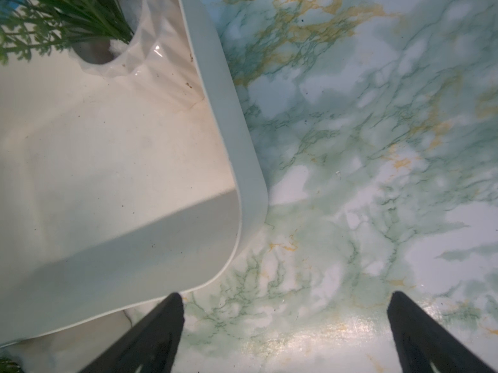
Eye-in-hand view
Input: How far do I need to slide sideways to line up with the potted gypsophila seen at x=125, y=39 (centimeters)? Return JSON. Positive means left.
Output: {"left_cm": 11.6}
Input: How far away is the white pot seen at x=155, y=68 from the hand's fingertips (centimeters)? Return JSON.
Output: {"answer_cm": 18.0}
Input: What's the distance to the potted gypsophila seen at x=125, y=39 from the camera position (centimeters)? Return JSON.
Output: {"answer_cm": 15.6}
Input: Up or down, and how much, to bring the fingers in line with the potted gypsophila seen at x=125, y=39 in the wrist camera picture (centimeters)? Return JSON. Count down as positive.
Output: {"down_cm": -10.6}
